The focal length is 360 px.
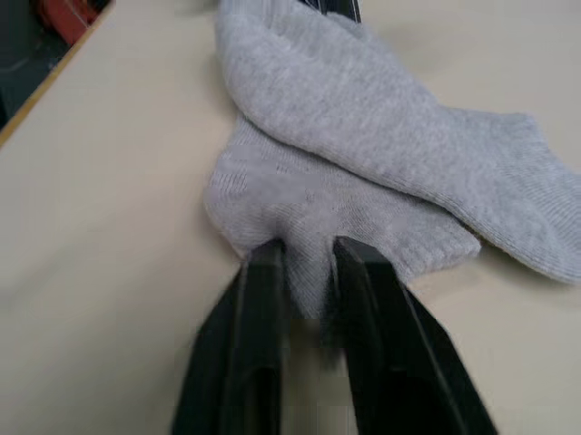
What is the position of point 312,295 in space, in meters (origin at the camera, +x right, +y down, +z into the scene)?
(0.005, 0.019, 0.085)

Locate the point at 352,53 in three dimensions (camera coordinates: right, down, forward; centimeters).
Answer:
(2.5, -6.6, 14.5)

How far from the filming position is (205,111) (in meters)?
0.152

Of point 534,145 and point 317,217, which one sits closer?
point 317,217

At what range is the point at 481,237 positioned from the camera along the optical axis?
0.111 m

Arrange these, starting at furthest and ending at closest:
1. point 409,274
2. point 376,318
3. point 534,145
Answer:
point 534,145
point 409,274
point 376,318

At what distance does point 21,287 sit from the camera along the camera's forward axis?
9.6cm

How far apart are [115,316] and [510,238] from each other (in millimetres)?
115

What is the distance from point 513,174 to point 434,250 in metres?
0.054

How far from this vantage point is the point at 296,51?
14.5cm

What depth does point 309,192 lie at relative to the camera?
0.362 ft

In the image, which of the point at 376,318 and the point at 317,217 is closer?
the point at 376,318

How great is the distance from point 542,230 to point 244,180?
3.74 inches

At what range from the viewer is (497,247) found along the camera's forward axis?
0.110 m

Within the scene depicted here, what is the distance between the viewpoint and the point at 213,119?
0.488 ft

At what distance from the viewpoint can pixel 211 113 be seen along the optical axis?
151mm

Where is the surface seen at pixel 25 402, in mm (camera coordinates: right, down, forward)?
(-59, 42, 79)

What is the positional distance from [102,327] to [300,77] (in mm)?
108

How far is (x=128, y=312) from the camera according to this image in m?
0.095

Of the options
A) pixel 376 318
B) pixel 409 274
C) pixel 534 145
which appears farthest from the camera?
pixel 534 145

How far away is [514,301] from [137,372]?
0.110m

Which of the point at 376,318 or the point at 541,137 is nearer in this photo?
the point at 376,318

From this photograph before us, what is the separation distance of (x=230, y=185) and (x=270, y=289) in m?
0.050
